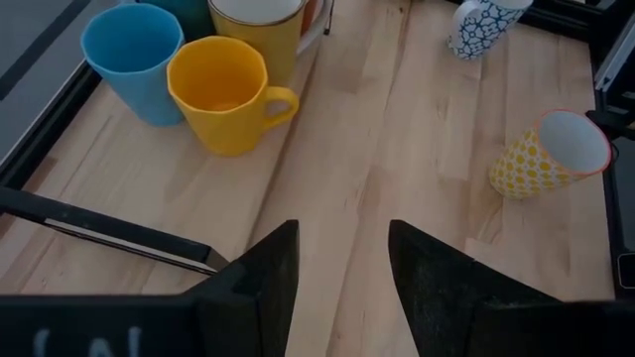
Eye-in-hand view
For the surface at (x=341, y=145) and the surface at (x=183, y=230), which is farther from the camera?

surface at (x=341, y=145)

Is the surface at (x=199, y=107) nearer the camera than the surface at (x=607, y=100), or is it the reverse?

surface at (x=199, y=107)

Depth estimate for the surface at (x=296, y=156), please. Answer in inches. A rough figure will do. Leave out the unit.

17

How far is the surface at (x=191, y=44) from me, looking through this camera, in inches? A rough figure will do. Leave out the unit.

12

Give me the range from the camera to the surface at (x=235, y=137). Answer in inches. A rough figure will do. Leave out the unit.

13

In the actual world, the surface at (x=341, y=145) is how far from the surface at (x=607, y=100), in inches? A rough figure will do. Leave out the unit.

18

